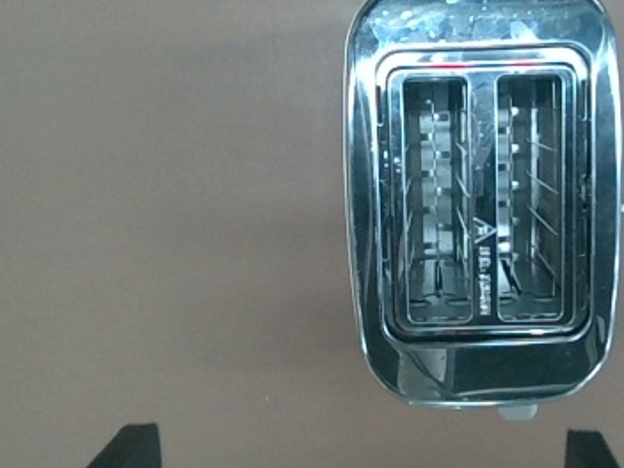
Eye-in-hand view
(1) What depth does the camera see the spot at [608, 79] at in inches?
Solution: 13.9 in.
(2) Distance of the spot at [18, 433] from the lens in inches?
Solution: 25.9 in.
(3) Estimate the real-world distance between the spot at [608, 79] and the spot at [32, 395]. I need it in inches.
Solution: 21.6 in.
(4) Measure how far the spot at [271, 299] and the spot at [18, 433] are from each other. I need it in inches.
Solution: 10.2 in.
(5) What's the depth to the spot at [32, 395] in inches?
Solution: 25.6 in.
